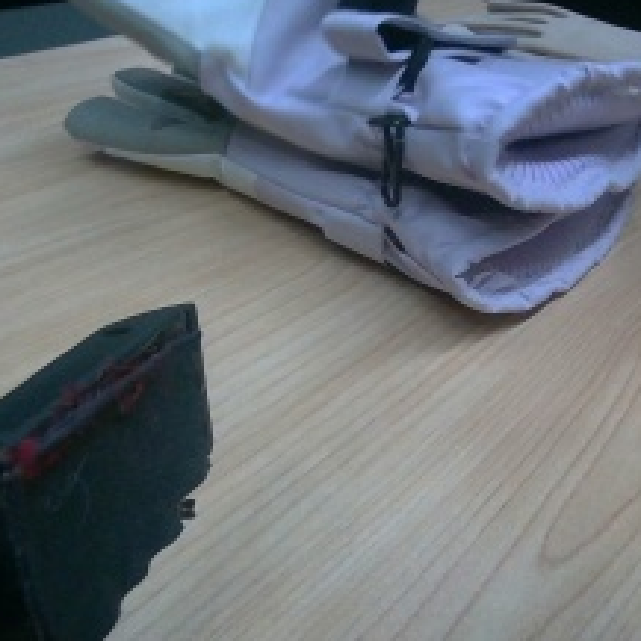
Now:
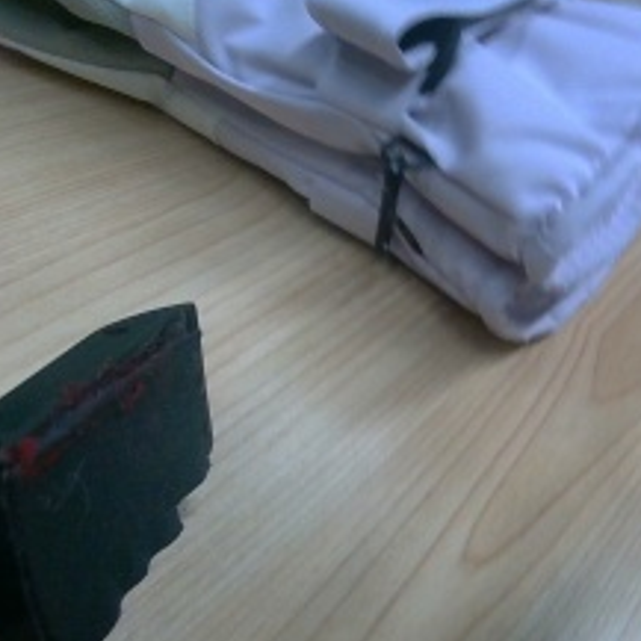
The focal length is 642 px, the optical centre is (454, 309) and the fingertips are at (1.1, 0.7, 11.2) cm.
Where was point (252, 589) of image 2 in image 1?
[348, 592]
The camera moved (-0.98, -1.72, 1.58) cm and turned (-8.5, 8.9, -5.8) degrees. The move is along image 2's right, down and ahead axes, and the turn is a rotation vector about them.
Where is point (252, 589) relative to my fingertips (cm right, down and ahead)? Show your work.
Match in image 1: (348, 592)
Lens distortion: small
Corrected for the turn = (348, 592) rotated by (8.5, -8.9, 5.8) degrees = (227, 477)
Shift in y = 477 − 589 = -112 px
Pixels from centre = 477 − 309 = 168 px
Depth = (focal length × move down − pixels from centre × move ahead) / shift = (642 × (-1.72) − 168 × 1.58) / (-112) = (-1104.24 − 265.44) / (-112) = -1369.68 / (-112) = 12.2 cm
Right of the camera = (x − centre x) × depth / focal length = (252 − 454) × 12.2 / 642 = -3.8 cm
Down from the camera = (y − centre y) × depth / focal length = (589 − 309) × 12.2 / 642 = 5.3 cm
Offset = (right, down, depth) − fingertips = (-3.8, 5.3, 12.2) − (1.1, 0.7, 11.2) = (-4.9, 4.6, 1.0) cm
Would the fingertips close on that exact spot? no
